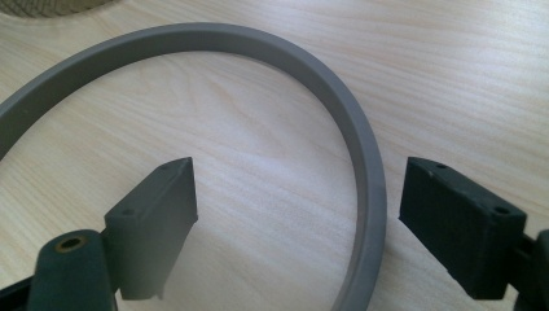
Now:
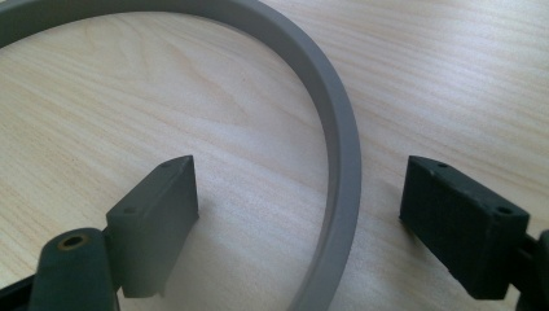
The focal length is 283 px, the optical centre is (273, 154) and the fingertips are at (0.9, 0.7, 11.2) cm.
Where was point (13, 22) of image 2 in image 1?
[85, 69]
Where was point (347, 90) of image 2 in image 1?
[373, 122]
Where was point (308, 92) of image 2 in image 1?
[337, 125]
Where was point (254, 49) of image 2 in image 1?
[287, 85]
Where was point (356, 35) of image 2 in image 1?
[380, 67]
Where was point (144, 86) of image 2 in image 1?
[193, 122]
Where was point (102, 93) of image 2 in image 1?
[159, 130]
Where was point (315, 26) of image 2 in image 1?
[341, 60]
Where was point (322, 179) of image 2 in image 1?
[352, 208]
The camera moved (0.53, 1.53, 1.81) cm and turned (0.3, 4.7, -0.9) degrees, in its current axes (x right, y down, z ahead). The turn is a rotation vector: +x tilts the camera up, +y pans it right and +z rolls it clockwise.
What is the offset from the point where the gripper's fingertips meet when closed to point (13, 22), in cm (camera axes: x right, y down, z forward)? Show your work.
In image 1: (85, 69)
Lens distortion: small
Without the rotation = (85, 69) rotated by (-0.3, -4.7, 0.9) degrees = (51, 62)
Disparity in y = 62 - 22 = 40 px
Pixels from centre = 62 - 154 = -92 px
Depth = (focal length · move down - pixels from centre · move ahead) / disparity = (283 · 1.53 - (-92) · 1.81) / 40 = (432.99 - (-166.52)) / 40 = 599.51 / 40 = 15.0 cm
Right of the camera ≈ -13.9 cm
Down from the camera ≈ -7.1 cm
From the fingertips = (right, down, depth) - fingertips = (-13.9, -7.1, 15.0) - (0.9, 0.7, 11.2) = (-14.8, -7.8, 3.8) cm
Between the fingers? no
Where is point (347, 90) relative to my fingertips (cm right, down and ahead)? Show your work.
In image 1: (373, 122)
Lens distortion: small
Without the rotation = (373, 122) rotated by (-0.3, -4.7, 0.9) degrees = (348, 126)
Disparity in y = 126 - 90 = 36 px
Pixels from centre = 126 - 154 = -28 px
Depth = (focal length · move down - pixels from centre · move ahead) / disparity = (283 · 1.53 - (-28) · 1.81) / 36 = (432.99 - (-50.68)) / 36 = 483.67 / 36 = 13.4 cm
Right of the camera = (x - centre x) · depth / focal length = (347 - 273) · 13.4 / 283 = 3.5 cm
Down from the camera = (y - centre y) · depth / focal length = (90 - 154) · 13.4 / 283 = -3.0 cm
From the fingertips = (right, down, depth) - fingertips = (3.5, -3.0, 13.4) - (0.9, 0.7, 11.2) = (2.6, -3.7, 2.2) cm
Between the fingers? no
